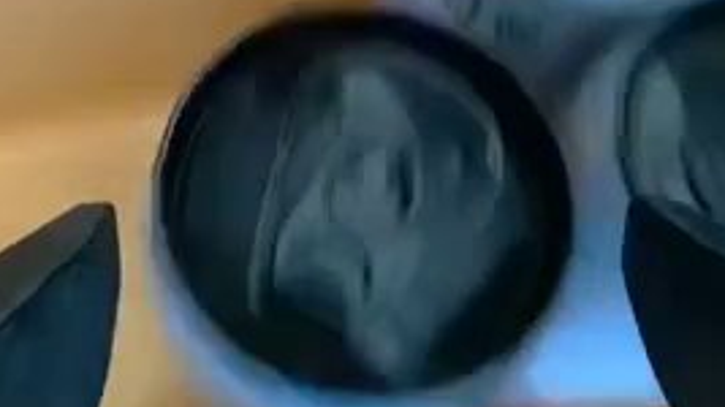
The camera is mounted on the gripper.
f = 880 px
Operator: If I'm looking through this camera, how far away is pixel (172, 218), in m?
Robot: Around 0.105 meters
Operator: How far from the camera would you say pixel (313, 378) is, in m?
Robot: Around 0.103 meters
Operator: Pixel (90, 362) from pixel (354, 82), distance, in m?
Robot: Around 0.049 meters
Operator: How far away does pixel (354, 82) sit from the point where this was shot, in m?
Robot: Around 0.116 meters
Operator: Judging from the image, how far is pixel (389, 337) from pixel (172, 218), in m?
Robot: Around 0.030 meters
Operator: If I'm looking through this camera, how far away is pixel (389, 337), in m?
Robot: Around 0.107 meters
